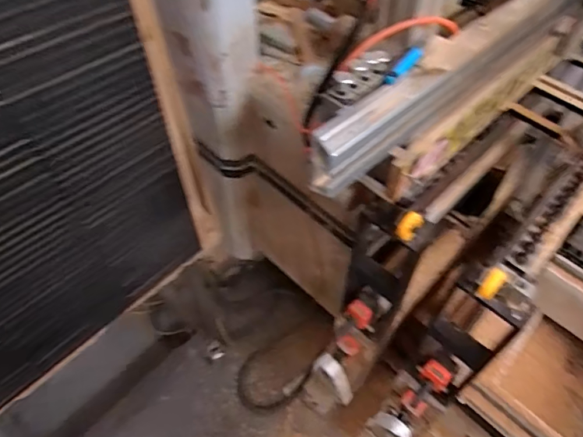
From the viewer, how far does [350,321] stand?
1058mm

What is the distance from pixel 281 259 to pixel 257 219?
237mm

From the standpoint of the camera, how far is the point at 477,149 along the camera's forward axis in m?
0.849

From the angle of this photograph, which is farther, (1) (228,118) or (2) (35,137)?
(1) (228,118)

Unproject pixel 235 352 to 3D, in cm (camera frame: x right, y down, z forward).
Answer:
(-19.8, 49.2, 163.0)

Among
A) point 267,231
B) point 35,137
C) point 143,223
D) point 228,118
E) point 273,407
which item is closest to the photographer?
point 35,137

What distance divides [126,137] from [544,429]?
1285 millimetres

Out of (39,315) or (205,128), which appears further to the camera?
(205,128)

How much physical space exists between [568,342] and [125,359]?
1.735 metres

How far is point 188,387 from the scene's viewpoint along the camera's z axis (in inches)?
61.72

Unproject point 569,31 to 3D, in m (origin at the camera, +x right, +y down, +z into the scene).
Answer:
(0.621, -0.419, 0.883)

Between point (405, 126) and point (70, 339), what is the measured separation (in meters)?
0.756

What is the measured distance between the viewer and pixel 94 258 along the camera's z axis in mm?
805

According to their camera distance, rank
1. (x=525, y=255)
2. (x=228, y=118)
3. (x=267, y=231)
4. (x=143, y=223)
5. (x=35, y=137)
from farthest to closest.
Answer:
(x=267, y=231) → (x=228, y=118) → (x=143, y=223) → (x=525, y=255) → (x=35, y=137)

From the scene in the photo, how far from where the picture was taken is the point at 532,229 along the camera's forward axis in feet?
2.621

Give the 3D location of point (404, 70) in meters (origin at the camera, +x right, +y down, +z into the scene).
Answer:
(0.139, -0.183, 0.508)

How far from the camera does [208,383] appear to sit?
1.573 metres

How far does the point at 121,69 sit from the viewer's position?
0.624 m

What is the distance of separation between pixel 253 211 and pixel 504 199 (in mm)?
900

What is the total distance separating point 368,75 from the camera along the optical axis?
1.628 feet

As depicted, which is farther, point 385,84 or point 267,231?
point 267,231

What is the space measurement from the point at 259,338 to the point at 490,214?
0.948 metres

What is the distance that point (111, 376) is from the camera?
67.27 inches
